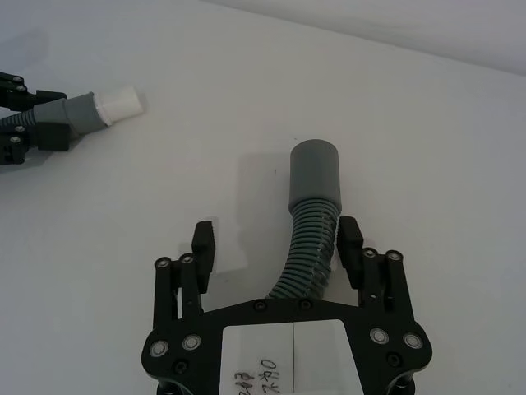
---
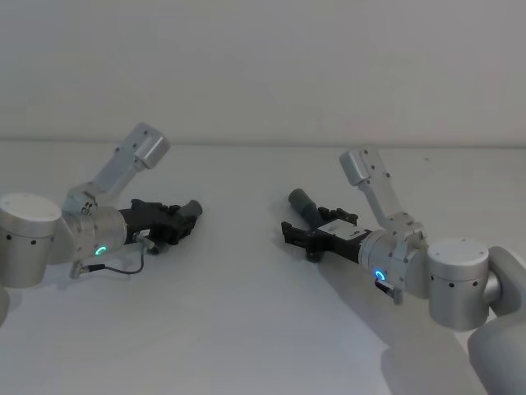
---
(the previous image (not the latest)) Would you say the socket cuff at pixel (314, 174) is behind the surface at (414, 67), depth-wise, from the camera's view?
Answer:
nope
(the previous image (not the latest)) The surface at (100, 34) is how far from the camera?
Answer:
295 mm
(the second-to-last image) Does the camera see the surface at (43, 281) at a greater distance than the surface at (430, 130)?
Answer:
nope
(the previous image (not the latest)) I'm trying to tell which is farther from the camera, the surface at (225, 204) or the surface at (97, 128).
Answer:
the surface at (97, 128)
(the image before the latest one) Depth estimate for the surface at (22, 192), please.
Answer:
211 mm
